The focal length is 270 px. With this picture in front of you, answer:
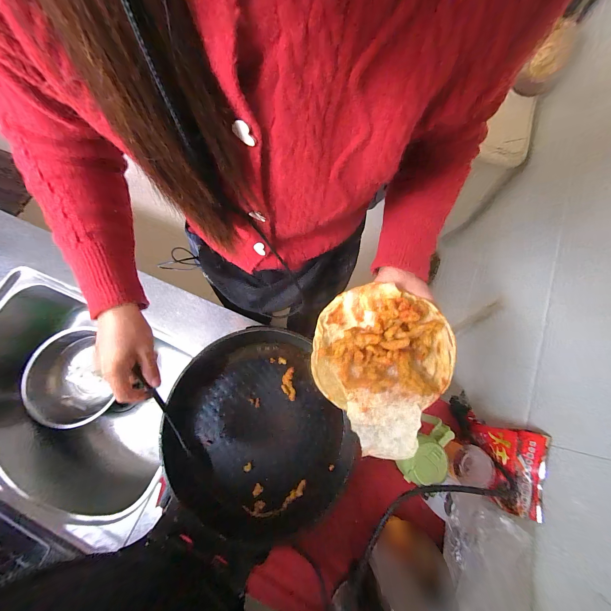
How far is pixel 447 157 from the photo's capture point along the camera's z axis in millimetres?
336

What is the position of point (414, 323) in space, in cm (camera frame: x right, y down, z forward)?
(13.2, 2.1, 32.3)

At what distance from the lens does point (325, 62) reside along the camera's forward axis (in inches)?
6.45

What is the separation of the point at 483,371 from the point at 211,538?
23.03 inches

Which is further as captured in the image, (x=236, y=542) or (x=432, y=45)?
(x=236, y=542)

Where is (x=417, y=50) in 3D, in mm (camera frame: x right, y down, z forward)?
(68, -155, 162)

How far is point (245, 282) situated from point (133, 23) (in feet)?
1.182

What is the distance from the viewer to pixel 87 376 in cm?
73.8

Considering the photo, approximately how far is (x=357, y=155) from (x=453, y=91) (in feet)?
0.251

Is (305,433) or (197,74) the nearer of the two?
(197,74)

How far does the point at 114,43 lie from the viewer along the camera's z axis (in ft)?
0.466

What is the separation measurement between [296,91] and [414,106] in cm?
8.4

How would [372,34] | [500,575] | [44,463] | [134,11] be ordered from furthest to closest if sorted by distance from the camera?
[44,463] > [500,575] > [372,34] > [134,11]

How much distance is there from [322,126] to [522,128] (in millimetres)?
913

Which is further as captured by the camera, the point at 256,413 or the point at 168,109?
the point at 256,413

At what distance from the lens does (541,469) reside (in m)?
0.363

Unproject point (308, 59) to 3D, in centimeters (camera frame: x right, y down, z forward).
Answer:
(0.2, -14.8, 16.1)

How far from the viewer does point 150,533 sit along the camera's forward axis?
1.198 ft

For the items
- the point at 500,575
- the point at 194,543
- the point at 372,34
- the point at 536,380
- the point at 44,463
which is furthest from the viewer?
the point at 44,463

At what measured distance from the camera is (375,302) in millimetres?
341

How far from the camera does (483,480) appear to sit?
39.4 cm

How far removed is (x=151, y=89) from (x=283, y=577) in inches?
27.17

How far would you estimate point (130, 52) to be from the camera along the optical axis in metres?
0.145
